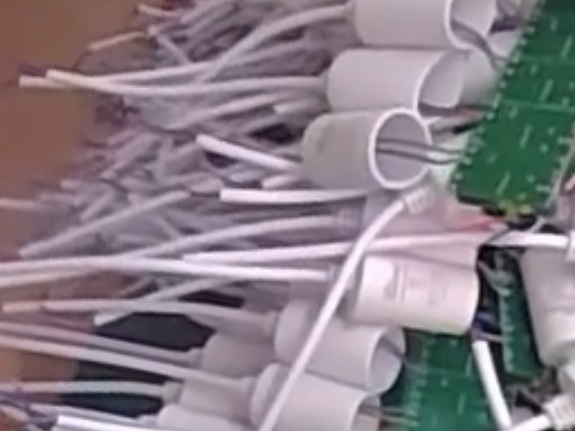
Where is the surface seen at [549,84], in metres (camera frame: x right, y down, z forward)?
(0.090, -0.045, 0.460)

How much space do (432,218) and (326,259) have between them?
4.1 cm

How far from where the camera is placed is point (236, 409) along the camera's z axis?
0.508m

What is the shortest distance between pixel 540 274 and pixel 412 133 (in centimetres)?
7.1

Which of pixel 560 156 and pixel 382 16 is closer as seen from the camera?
pixel 560 156

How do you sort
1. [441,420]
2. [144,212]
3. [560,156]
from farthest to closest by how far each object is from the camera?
[144,212] → [441,420] → [560,156]

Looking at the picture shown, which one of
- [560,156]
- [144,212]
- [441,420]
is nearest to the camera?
[560,156]

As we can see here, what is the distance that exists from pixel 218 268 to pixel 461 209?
0.119 metres

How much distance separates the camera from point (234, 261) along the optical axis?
0.530 m

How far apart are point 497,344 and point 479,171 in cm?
7.1

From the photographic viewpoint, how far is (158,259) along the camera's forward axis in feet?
1.793

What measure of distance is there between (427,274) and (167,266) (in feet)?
0.414

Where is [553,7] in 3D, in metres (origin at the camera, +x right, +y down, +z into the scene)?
(0.095, -0.075, 0.481)

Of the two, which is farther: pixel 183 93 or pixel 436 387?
pixel 183 93

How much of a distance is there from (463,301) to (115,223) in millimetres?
178

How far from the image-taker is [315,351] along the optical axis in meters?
0.487

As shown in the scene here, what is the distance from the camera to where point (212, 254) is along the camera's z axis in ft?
1.748

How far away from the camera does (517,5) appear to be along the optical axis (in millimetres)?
494

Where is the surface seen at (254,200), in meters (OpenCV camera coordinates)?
(-0.013, -0.006, 0.509)

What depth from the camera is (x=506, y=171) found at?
1.446 ft

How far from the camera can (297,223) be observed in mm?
507

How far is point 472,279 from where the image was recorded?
0.484 m
